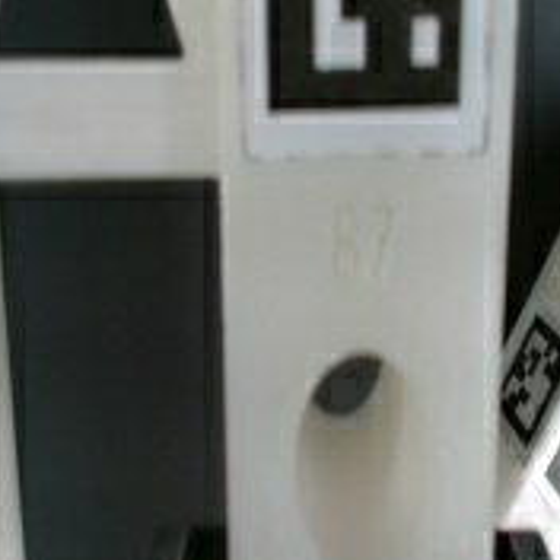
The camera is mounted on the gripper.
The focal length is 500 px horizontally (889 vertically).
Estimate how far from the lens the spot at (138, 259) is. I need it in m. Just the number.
0.155

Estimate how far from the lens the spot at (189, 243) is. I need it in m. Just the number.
0.155

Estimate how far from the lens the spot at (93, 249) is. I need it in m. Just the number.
0.154

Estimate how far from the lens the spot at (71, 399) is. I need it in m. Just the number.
0.160

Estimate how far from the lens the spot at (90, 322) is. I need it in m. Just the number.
0.157

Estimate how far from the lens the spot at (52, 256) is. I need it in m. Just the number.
0.154

